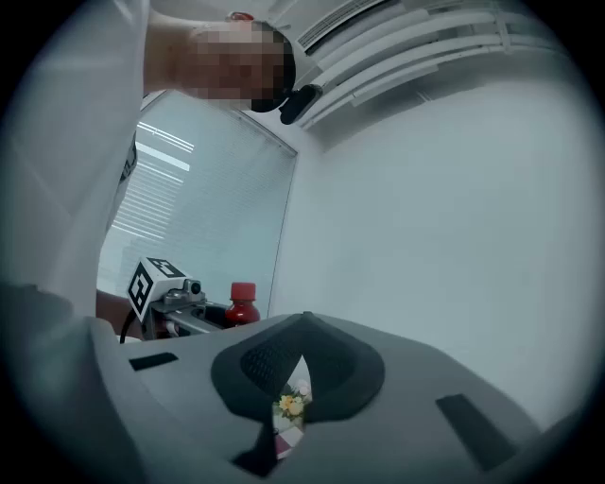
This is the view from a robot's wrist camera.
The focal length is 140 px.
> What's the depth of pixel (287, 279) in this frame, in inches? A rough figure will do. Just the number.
40
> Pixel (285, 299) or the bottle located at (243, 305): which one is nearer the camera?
bottle located at (243, 305)
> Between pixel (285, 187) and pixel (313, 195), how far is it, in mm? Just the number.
262
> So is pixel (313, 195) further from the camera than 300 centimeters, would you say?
nope
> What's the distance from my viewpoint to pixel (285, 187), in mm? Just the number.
1068
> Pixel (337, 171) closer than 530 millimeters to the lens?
nope
